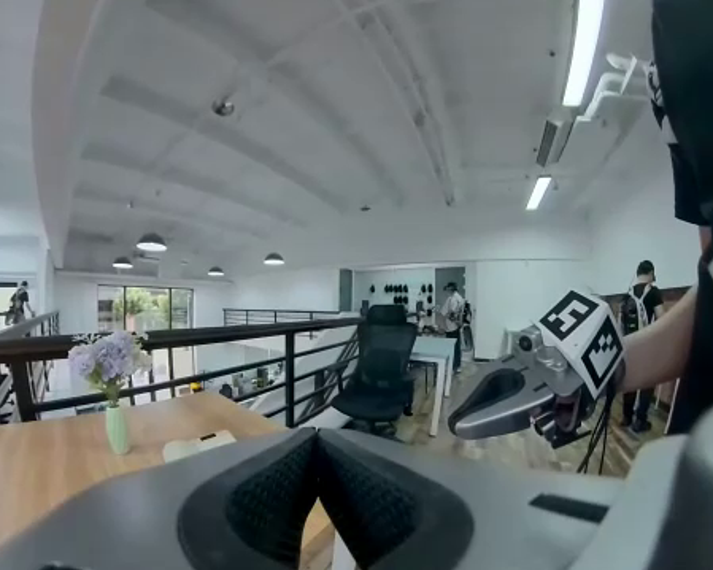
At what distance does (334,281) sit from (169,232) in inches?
180.10

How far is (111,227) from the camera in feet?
13.36

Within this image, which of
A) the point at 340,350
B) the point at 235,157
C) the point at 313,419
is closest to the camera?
the point at 313,419

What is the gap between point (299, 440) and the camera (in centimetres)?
8.6

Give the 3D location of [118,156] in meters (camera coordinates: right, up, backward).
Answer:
(-3.554, 2.172, -2.445)

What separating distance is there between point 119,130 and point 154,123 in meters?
0.57

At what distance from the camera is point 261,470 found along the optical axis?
60 mm

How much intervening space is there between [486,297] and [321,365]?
4.30m

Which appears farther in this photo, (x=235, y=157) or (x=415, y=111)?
(x=235, y=157)

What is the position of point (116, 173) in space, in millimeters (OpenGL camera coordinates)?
(-3952, 2080, -2740)

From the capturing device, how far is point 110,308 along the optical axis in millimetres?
4149

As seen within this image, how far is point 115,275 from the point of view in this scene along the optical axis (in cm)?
427.6

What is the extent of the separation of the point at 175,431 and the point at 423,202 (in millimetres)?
5878

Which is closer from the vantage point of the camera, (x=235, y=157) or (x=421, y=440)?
(x=421, y=440)

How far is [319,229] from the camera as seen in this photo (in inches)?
248.84

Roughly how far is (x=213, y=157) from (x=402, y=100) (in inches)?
114.99

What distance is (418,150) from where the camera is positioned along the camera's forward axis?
3.67 m

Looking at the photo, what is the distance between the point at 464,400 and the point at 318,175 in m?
4.69

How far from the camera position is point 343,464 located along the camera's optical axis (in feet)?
0.26

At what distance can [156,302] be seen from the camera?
4996 millimetres

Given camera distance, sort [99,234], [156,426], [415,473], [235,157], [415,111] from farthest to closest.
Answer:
1. [99,234]
2. [235,157]
3. [415,111]
4. [156,426]
5. [415,473]

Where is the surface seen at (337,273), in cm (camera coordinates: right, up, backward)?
(-48.8, 29.6, -626.1)

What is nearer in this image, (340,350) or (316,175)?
(340,350)
